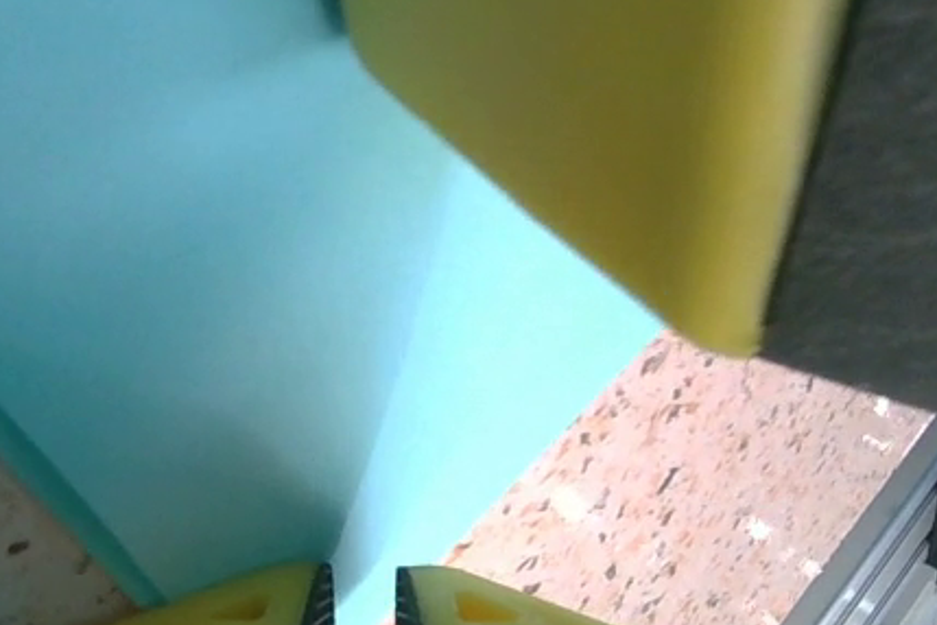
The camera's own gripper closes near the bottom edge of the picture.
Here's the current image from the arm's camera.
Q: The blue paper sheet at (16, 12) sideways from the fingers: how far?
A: 0.02 m left
